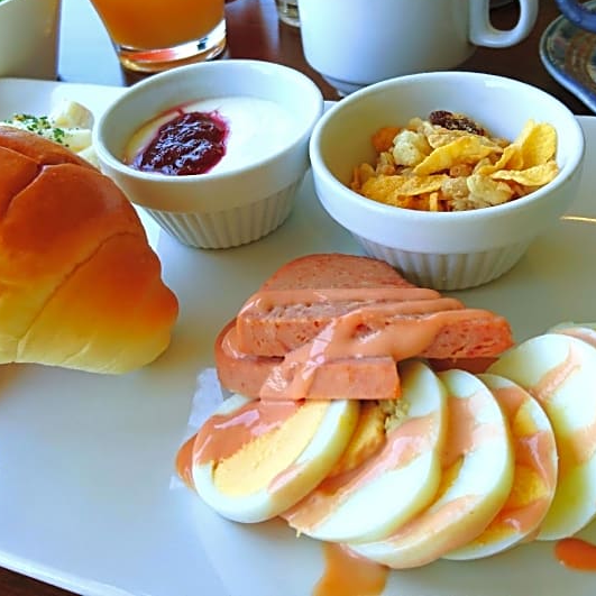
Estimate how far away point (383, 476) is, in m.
0.19
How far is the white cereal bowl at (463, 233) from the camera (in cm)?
25.3
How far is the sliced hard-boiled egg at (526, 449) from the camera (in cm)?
18.2
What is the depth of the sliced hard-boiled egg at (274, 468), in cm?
19.9
